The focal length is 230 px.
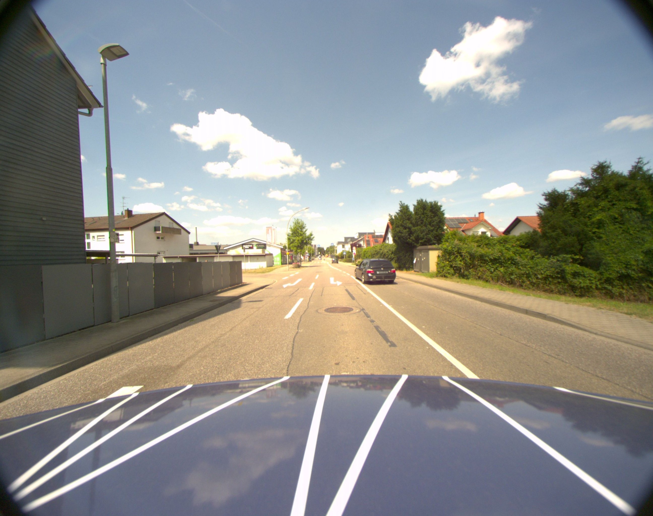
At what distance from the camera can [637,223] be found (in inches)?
487

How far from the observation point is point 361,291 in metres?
11.5

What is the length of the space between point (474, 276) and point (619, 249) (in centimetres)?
703

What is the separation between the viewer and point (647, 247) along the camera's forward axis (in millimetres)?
11564

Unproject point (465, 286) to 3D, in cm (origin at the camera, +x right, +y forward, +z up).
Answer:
(665, 1104, -126)

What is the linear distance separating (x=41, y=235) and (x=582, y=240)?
77.3 ft

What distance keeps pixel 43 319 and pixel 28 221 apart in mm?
4217

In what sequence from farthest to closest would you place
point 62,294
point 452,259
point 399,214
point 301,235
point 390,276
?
point 301,235 > point 399,214 > point 452,259 > point 390,276 > point 62,294

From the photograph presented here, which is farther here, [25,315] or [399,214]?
[399,214]

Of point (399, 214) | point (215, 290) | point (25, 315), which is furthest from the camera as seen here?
point (399, 214)

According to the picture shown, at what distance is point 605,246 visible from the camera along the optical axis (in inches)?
494

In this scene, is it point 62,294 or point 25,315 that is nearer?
point 25,315

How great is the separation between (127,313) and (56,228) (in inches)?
155

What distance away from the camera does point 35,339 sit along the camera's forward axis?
4.23m

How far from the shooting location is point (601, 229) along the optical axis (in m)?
12.7

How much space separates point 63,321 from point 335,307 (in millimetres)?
6459

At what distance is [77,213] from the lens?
7621 mm

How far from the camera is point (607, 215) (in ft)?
42.1

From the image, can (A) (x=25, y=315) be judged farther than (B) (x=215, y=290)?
No

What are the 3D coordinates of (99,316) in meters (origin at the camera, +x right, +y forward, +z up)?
(-5.39, 5.41, -1.32)

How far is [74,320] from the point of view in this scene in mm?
4899

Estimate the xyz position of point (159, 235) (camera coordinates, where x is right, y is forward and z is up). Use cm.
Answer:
(-3029, 4128, 455)

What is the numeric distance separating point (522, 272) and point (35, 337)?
19.1m
